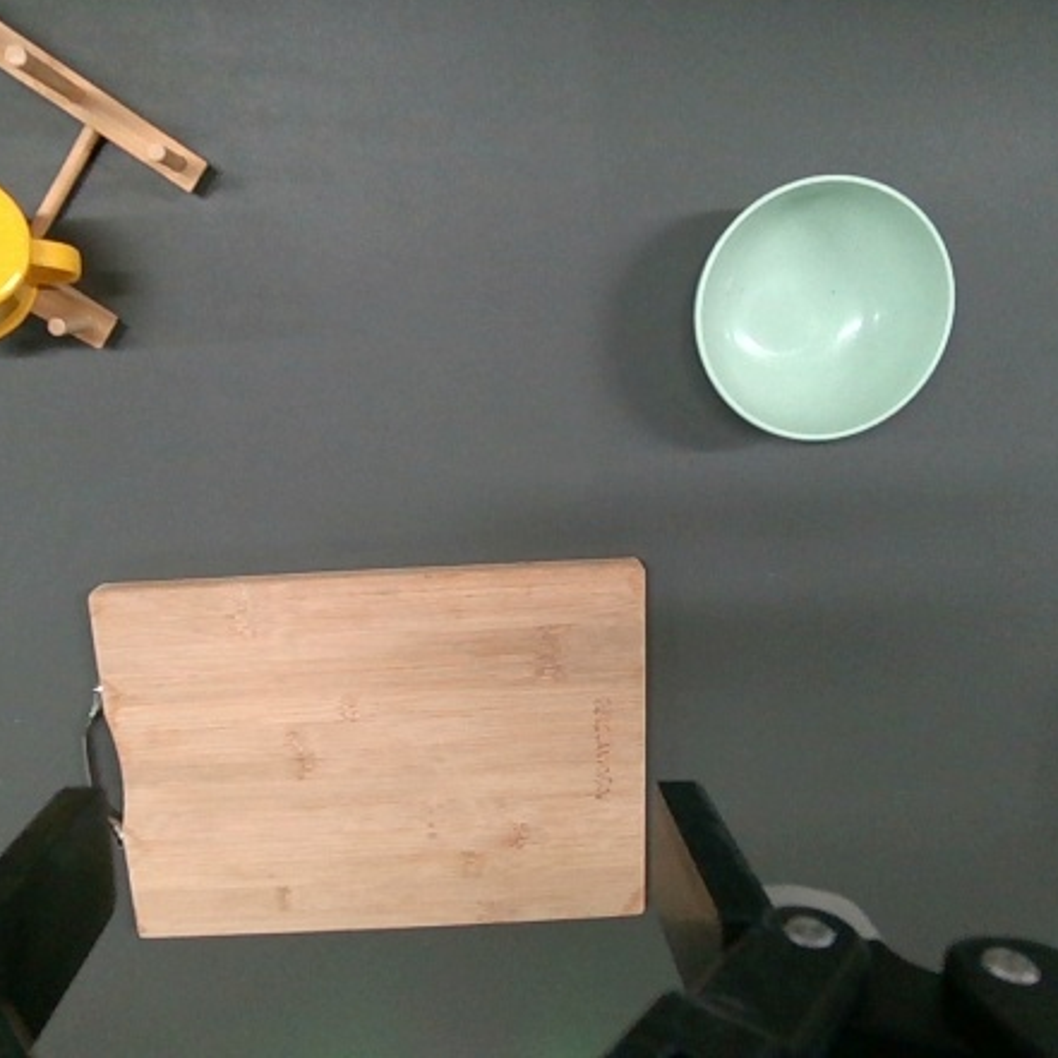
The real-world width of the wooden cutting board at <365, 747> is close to 326 mm.
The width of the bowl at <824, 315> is 135 mm.
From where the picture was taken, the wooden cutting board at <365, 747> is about 575 mm away.
